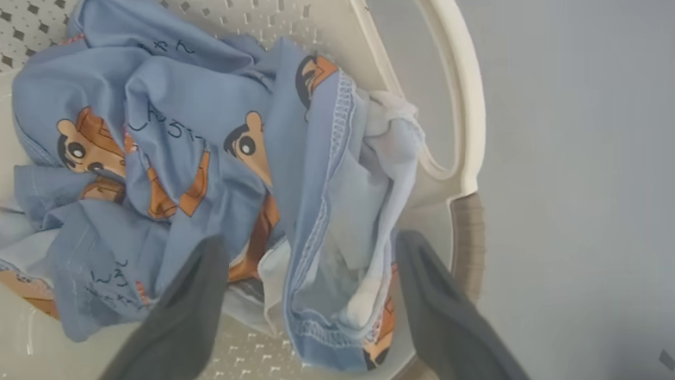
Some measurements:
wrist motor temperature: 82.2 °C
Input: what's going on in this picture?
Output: a gripper is reaching over a pale plastic basket that holds crumpled blue fabric with a cartoon character print.
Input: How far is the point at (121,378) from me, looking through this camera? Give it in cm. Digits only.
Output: 6.7
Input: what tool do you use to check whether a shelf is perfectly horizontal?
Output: a spirit level
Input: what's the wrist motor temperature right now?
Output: 82.2 °c
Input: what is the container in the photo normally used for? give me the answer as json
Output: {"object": "laundry basket", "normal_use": "holding and carrying clothes"}
